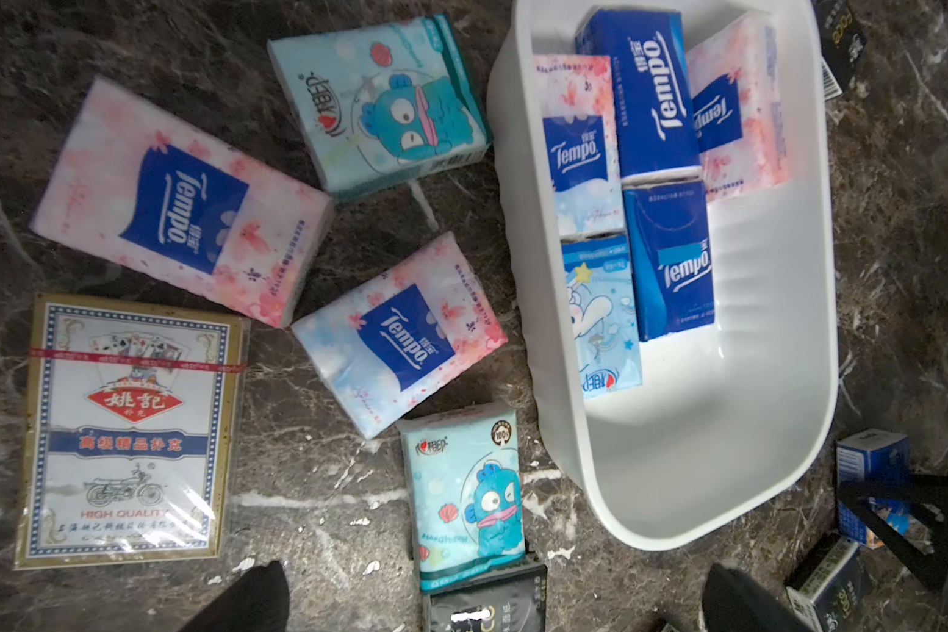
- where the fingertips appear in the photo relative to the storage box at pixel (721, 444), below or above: below
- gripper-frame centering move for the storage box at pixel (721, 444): right by 132mm and down by 69mm
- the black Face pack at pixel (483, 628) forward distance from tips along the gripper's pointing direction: 61mm
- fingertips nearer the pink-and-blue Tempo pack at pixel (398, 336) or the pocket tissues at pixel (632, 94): the pink-and-blue Tempo pack
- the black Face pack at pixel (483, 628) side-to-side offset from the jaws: left by 10mm
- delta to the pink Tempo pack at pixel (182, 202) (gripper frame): left by 107mm, up by 69mm and forward by 82mm
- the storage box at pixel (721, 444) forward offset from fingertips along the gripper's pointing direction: 138mm
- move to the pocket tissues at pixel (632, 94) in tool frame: right by 61mm, up by 104mm and forward by 166mm
